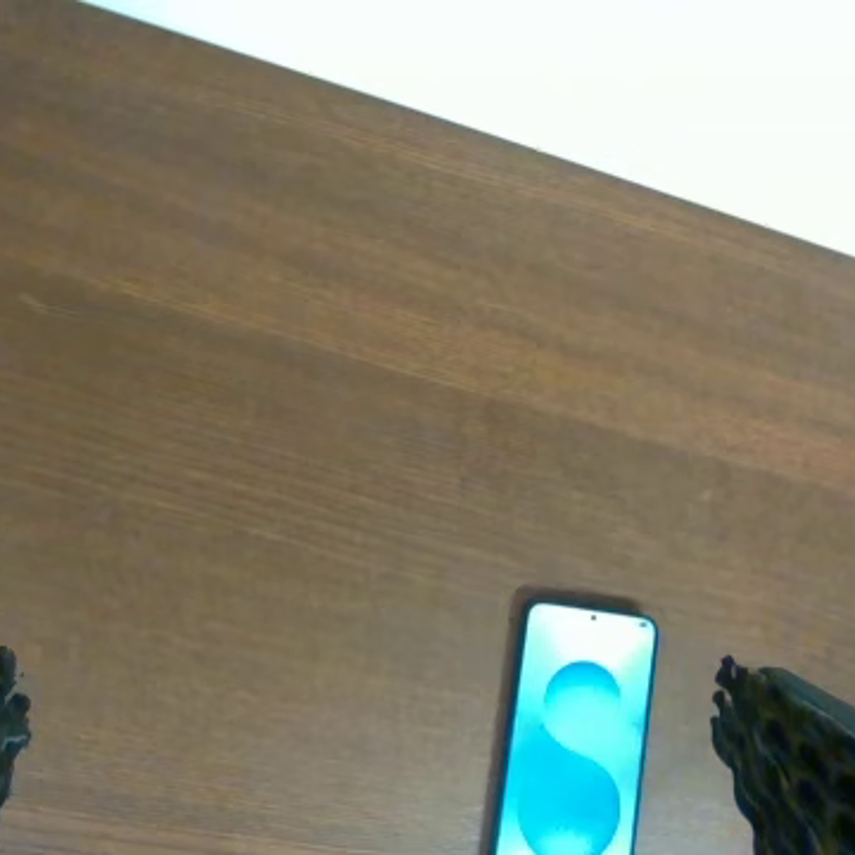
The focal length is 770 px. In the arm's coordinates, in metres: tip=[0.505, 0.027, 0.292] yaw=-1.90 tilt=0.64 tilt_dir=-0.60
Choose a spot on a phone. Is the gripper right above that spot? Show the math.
Phone: pixel (566, 794)
Going straight down, the gripper lands at: (267, 587)
Gap right in the image ≈ 0.157 m
Gap up in the image ≈ -0.107 m
Image right, in the arm's axes = (cos(yaw), sin(yaw)) = (cos(-1.90), sin(-1.90)) = (-0.323, -0.946)
Image up, in the arm's axes = (-sin(yaw), cos(yaw)) = (0.946, -0.323)
Move = gap right × image right + gap up × image up = 0.157 × (-0.323, -0.946) + (-0.107) × (0.946, -0.323) = (-0.152, -0.114) m
Target = tip + move = (0.505, 0.027) + (-0.152, -0.114) = (0.353, -0.087) m
Distance to move = √((-0.152)² + (-0.114)²) = 0.190 m
Lined up (within 0.02 m)? 0.190 ≥ 0.02, so no
